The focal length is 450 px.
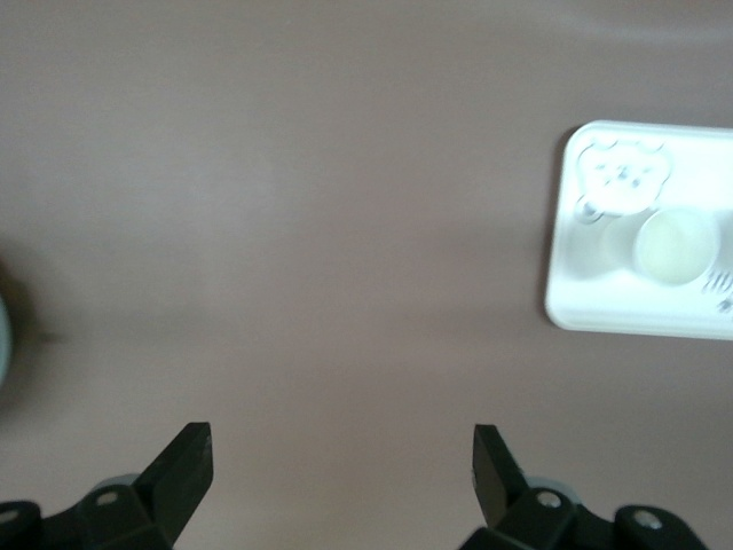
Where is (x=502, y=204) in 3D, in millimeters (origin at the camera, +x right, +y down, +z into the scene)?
(143, -82, 481)

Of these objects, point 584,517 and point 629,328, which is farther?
point 629,328

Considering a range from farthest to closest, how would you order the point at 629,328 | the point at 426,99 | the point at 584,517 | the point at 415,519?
the point at 415,519, the point at 629,328, the point at 426,99, the point at 584,517

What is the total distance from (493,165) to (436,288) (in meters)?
0.145

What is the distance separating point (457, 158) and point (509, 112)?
0.072 meters

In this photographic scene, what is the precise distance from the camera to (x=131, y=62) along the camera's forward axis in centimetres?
46.1

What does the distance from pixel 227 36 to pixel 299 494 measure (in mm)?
520

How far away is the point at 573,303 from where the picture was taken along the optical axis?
0.493 metres

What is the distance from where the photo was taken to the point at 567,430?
519 mm

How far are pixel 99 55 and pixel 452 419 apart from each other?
553 millimetres

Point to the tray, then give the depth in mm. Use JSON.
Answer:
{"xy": [573, 293], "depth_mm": 492}

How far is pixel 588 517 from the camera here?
0.106 m

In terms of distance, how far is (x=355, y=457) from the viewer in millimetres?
524

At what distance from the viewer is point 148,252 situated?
1.607ft

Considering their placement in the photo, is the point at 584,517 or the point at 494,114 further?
the point at 494,114

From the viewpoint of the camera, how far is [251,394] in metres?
0.514

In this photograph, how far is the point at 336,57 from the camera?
1.508 ft

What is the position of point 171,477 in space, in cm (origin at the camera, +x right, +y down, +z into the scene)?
(-5.5, 5.4, 12.1)
